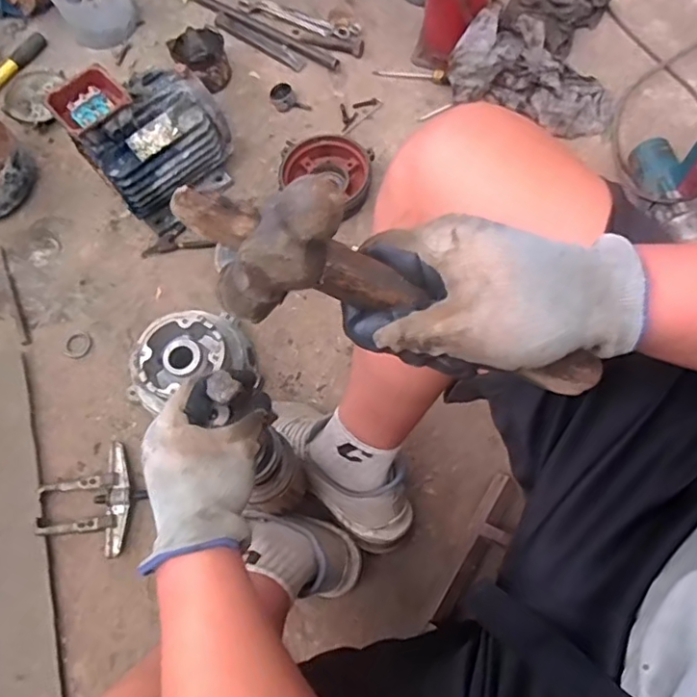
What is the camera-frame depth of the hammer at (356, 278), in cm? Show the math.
Opposite edges: (172, 197), (601, 373)
Physical span parallel to the image plane ≈ 26.8 cm
Span in the image = √((601 - 172)² + (373 - 197)²) = 464 px
Focal length ≈ 570 px
Depth = focal length · physical span / span in the image = 570 · 26.8 / 464 = 32.9 cm
